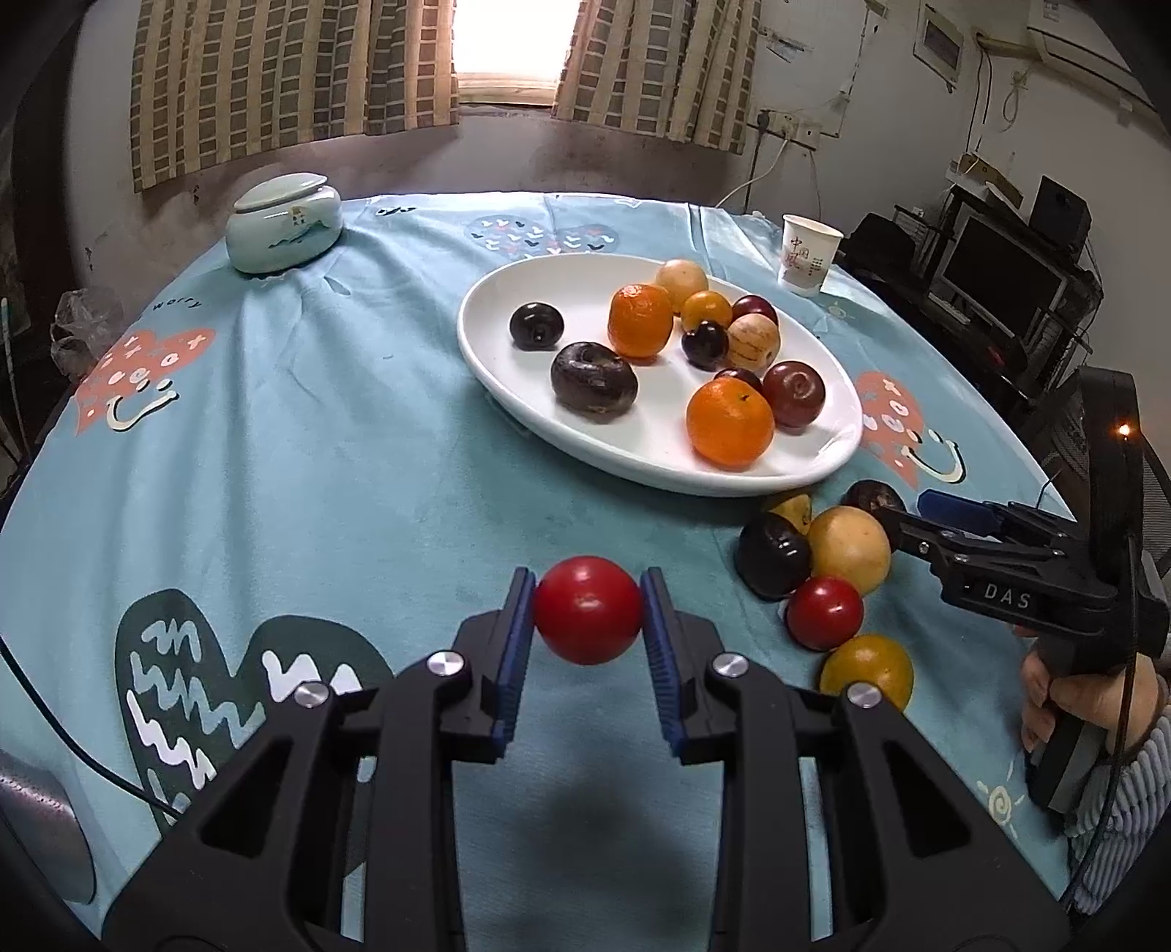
Prompt: Would it be accurate to say the orange at <730, 418> is farther from the camera than the red fruit at <587, 606>?
Response: yes

Prompt: With focus locked on the orange at <730, 418>, does the red fruit at <587, 606> sit behind the focus or in front of the focus?
Response: in front of the focus

Prompt: If this photo were flipped vertically, top to bottom, would the red fruit at <587, 606> be on the left or right side of the paper cup at <811, 242>?
Response: left

Prompt: If the image were flipped left-to-right, on which side of the paper cup at <811, 242> would the red fruit at <587, 606> be, left or right?
Response: right

